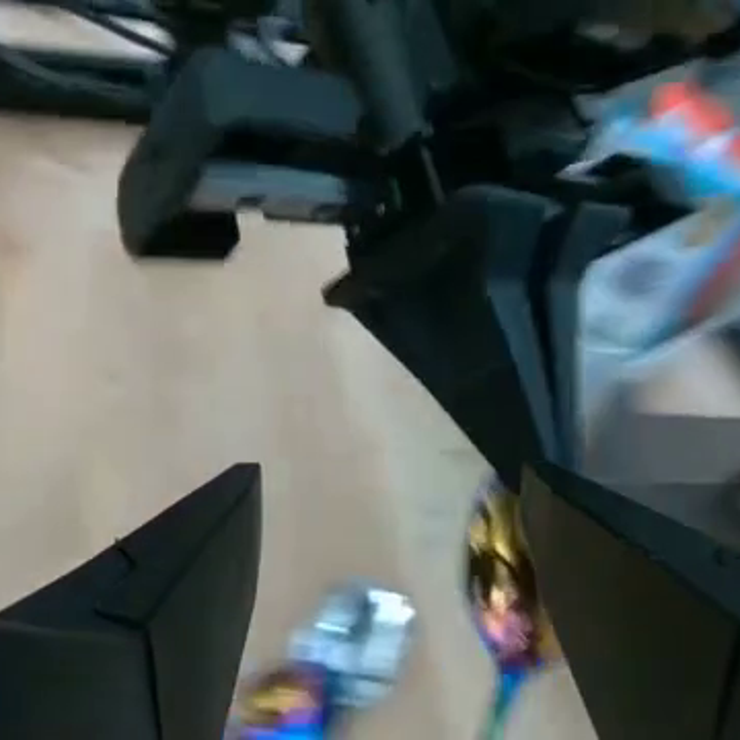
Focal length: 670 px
I need to know whether the iridescent spoon at [512, 623] is less than 20 cm from the hand's fingertips. Reply YES or NO. YES
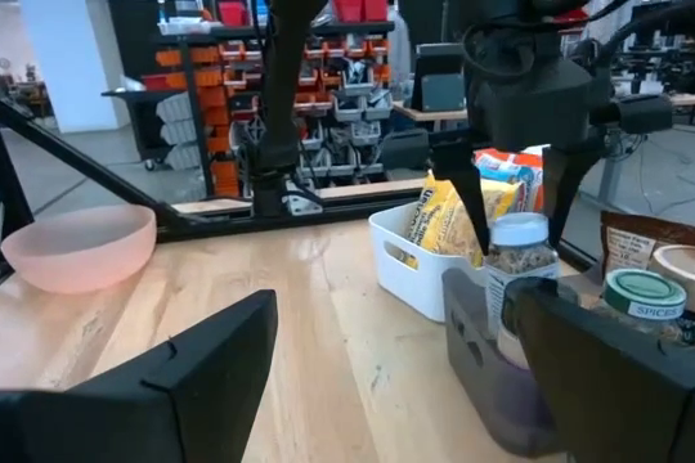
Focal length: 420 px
I need to know whether the seasoning jar at [642, 300] is less than 50 cm from the hand's fingertips. Reply YES or NO. YES
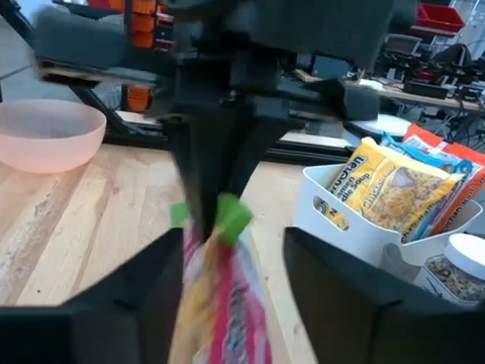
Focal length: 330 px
I need to know whether the yellow noodle soup packet is less than 20 cm from the hand's fingertips. Reply YES or NO. NO
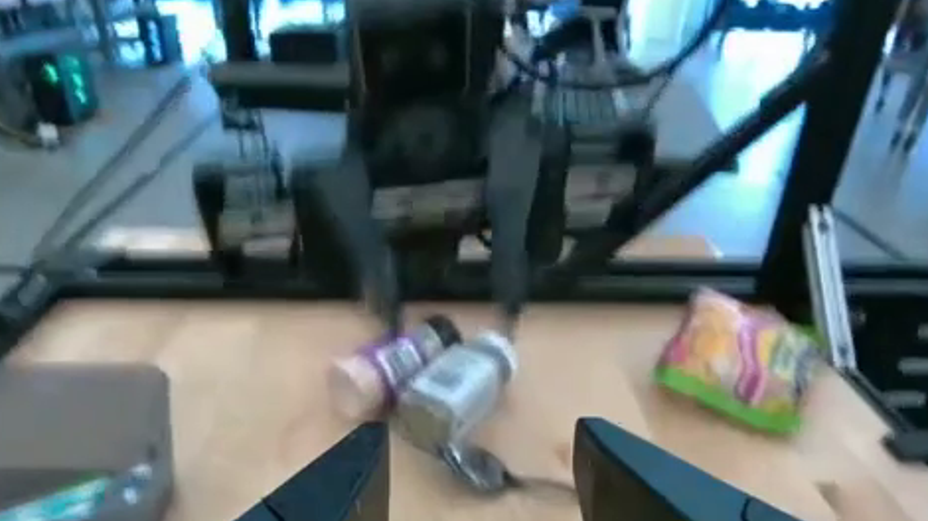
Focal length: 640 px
I need to know whether the small jar at [376, 372] is less than 84 cm from the hand's fingertips. Reply YES or NO. YES
